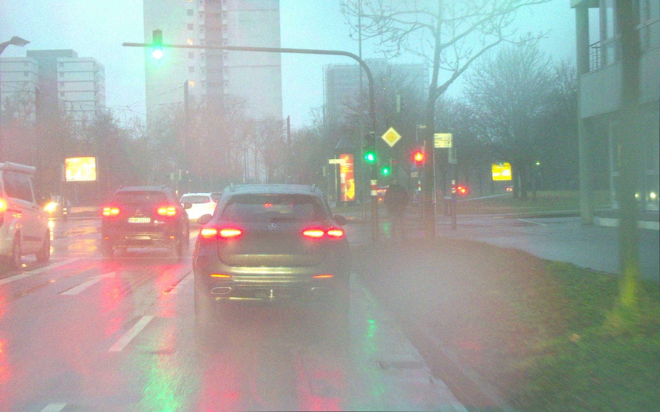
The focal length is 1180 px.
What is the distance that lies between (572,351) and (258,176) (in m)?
4.84

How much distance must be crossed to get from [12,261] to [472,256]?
340 inches

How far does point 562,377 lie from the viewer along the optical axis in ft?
27.3

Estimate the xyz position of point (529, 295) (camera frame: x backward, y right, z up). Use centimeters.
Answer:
(-1335, 229, -106)

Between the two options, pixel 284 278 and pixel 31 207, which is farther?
pixel 31 207

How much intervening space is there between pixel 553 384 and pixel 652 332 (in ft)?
5.16

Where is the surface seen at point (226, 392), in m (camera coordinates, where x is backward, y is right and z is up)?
(-12.87, -1.11, -2.07)

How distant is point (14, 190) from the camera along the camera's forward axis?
22.2 meters

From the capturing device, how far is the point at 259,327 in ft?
42.5

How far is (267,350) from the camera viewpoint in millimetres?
12950

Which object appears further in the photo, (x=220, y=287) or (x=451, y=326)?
(x=220, y=287)

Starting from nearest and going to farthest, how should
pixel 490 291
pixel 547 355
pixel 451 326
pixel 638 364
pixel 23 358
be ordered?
pixel 638 364 < pixel 547 355 < pixel 451 326 < pixel 490 291 < pixel 23 358

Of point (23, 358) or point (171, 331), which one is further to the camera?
point (23, 358)

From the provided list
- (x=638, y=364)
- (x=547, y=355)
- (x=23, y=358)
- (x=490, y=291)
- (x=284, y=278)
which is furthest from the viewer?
(x=23, y=358)

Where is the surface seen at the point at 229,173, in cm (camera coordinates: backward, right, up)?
(-1309, -109, 31)

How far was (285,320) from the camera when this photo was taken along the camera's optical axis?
13.0 metres

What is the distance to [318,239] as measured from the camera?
13.1 meters

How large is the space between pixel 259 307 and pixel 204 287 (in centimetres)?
65

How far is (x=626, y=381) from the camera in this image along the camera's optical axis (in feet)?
25.4

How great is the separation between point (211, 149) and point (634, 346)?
223 inches

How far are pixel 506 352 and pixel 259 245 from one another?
3.92m

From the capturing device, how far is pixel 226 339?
1288cm

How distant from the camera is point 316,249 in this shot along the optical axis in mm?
13097
